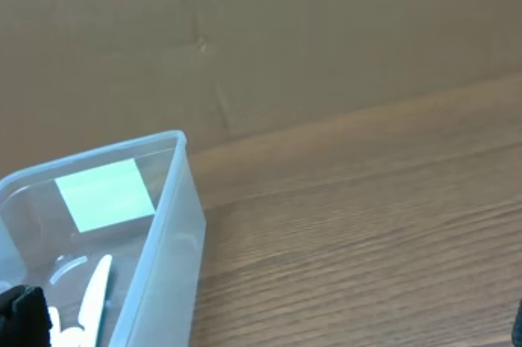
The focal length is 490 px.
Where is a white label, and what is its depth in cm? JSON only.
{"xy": [105, 191], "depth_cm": 47.3}
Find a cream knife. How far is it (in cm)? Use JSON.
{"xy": [99, 290], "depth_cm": 42.6}
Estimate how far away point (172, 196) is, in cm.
35.6
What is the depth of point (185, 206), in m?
0.41
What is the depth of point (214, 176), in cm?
57.6
